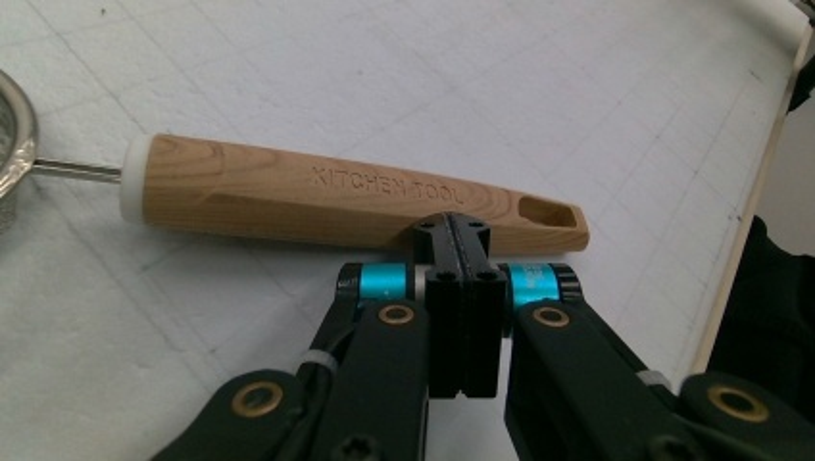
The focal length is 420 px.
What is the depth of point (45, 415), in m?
0.074
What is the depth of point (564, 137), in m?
0.170
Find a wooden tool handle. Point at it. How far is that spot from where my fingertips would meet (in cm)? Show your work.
Where the fingertips would meet: at (443, 258), depth ≈ 11.4 cm
Wooden tool handle: at (233, 189), depth ≈ 8.8 cm
Ahead = object depth − fingertip depth = 8.8 − 11.4 = -2.6 cm
Right of the fingertips ≈ -4.6 cm
Down from the fingertips ≈ -1.6 cm
Total distance = √(ahead² + right² + down²) = √((-2.6)² + (-4.6)² + (-1.6)²) = 5.5 cm
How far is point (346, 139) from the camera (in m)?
0.129
